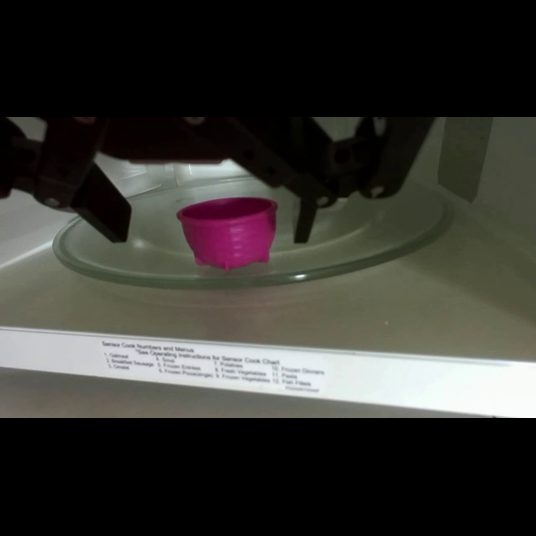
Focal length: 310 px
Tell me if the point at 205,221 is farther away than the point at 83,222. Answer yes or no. No.
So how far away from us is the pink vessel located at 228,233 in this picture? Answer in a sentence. From the viewpoint of this photo, the pink vessel located at 228,233 is 16.5 cm away.
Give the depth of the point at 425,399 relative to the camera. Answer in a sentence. The distance from the camera to the point at 425,399 comes out to 14.5 cm.
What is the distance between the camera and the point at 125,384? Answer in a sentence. The z-distance from the camera to the point at 125,384 is 20.9 cm.
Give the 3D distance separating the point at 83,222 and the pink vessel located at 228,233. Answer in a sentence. In the real scene, the point at 83,222 and the pink vessel located at 228,233 are separated by 22.4 cm, point to point.
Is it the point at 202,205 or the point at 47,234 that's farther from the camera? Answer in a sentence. Comparing the point at 47,234 and the point at 202,205, the more distant object is the point at 47,234.
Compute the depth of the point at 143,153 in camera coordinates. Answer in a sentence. Seen from the camera, the point at 143,153 lies at a depth of 9.3 cm.
